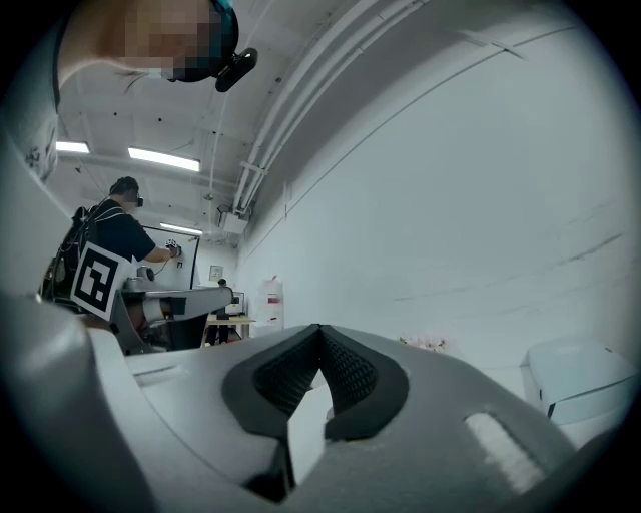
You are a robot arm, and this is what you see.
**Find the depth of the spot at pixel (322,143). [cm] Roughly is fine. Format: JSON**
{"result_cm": 141}

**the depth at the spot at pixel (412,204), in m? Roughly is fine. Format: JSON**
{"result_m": 0.63}

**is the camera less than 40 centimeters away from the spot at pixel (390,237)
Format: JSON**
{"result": false}

